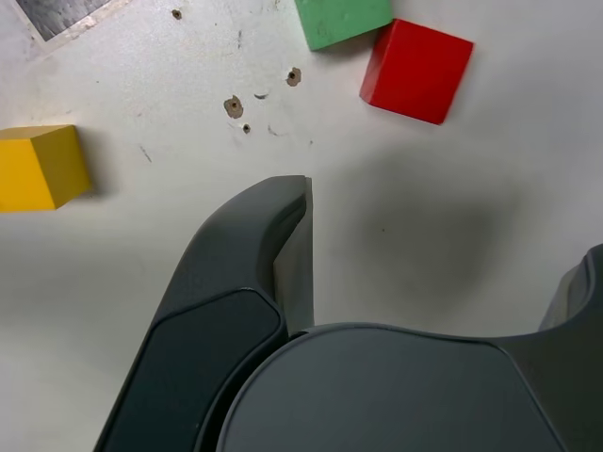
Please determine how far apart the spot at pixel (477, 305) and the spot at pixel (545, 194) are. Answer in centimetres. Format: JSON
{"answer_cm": 9.8}
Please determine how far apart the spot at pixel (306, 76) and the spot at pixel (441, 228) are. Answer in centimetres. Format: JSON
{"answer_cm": 14.0}
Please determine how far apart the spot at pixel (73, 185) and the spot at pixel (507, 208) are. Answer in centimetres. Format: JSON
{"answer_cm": 28.7}
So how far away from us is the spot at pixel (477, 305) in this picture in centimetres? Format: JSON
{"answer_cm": 29.1}
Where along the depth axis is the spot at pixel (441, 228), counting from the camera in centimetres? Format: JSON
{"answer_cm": 26.2}
